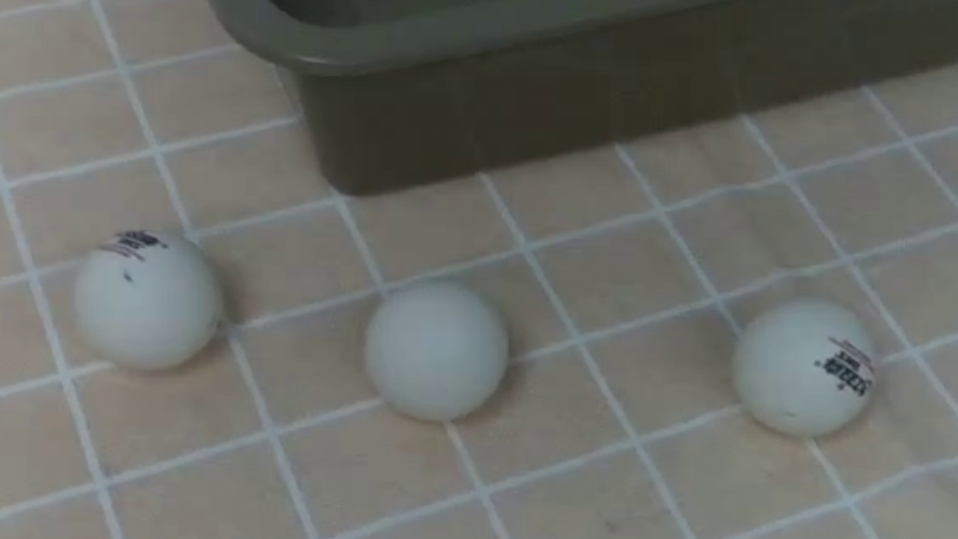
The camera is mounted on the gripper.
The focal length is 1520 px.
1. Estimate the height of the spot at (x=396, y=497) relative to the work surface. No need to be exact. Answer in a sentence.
Relative to the work surface, the height of the spot at (x=396, y=497) is 0 centimetres.
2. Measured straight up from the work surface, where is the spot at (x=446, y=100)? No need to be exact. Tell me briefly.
The spot at (x=446, y=100) is 5 centimetres above the work surface.
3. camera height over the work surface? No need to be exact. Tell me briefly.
The lens's height over the work surface is 36 centimetres.
